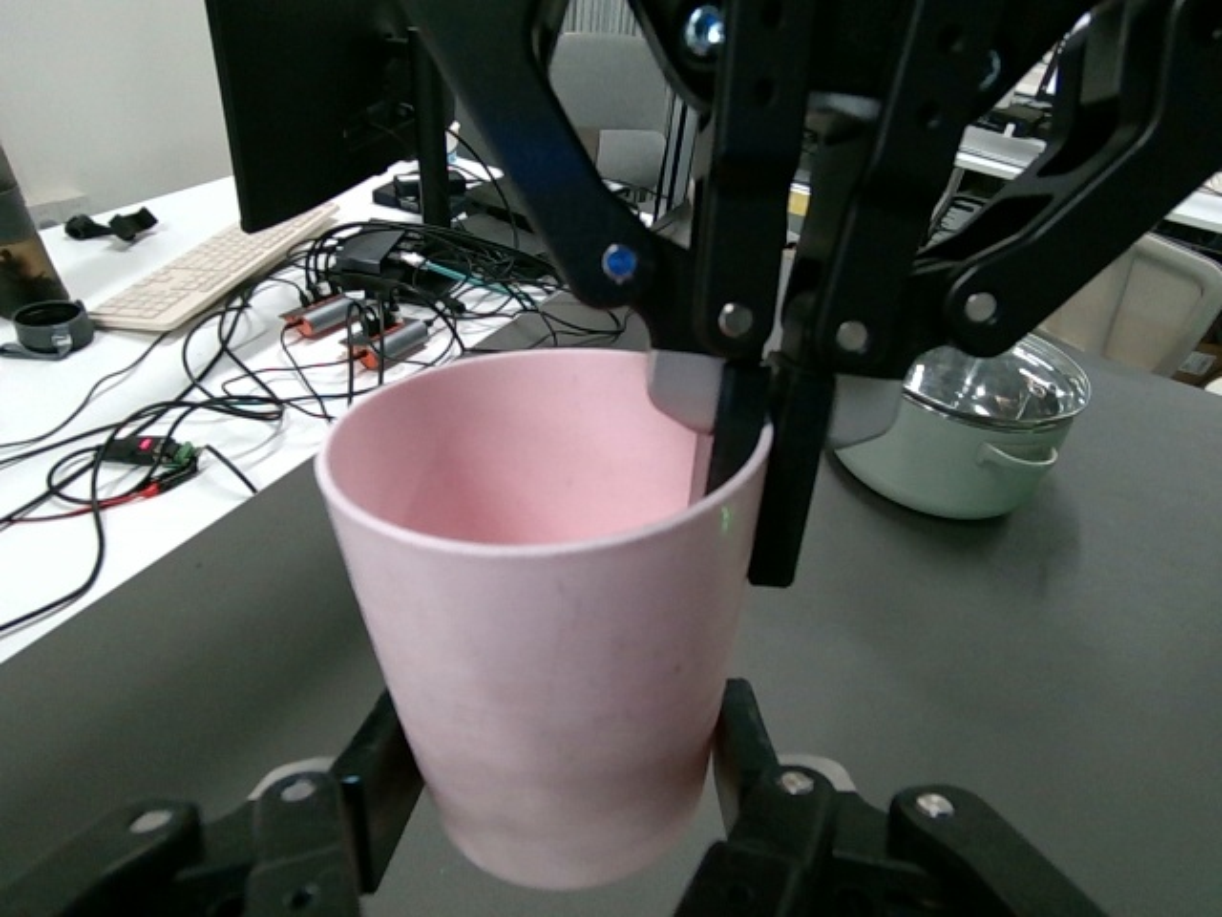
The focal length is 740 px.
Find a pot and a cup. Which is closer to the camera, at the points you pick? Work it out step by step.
Pot: pixel (978, 434), depth ≈ 70.6 cm
Cup: pixel (548, 593), depth ≈ 9.1 cm
Comparison: 9.1 < 70.6
Answer: cup
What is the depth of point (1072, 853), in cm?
53.1
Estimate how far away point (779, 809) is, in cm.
10.7
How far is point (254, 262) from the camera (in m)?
1.033
